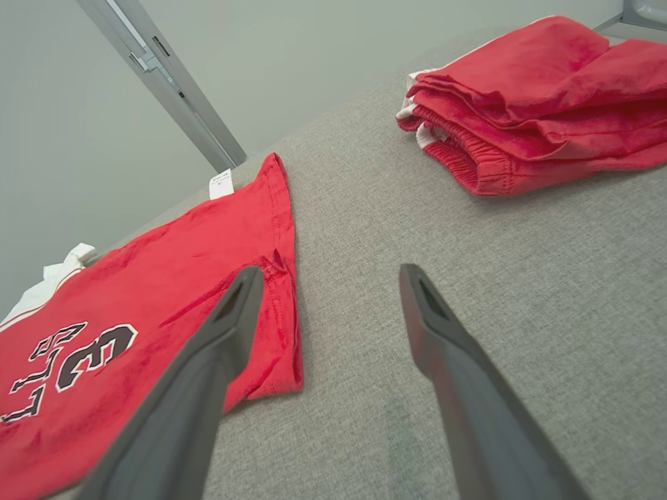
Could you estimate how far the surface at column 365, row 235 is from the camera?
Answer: approx. 9.2 in
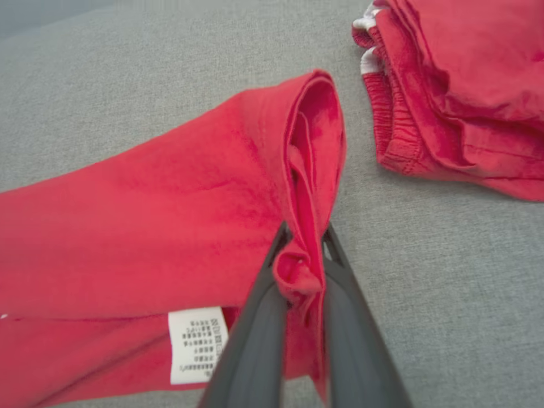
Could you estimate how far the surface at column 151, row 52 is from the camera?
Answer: approx. 9.9 in
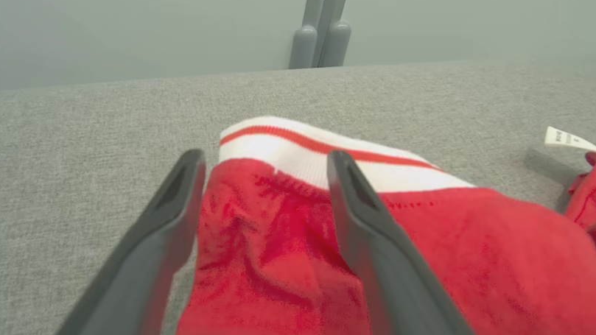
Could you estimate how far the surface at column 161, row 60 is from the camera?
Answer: approx. 19.4 in
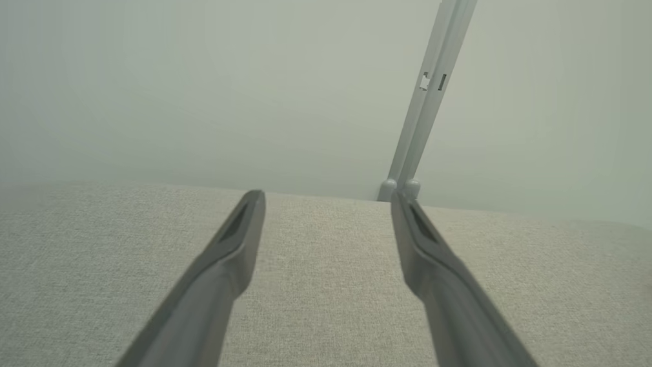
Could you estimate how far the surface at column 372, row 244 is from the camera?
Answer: approx. 13.8 in
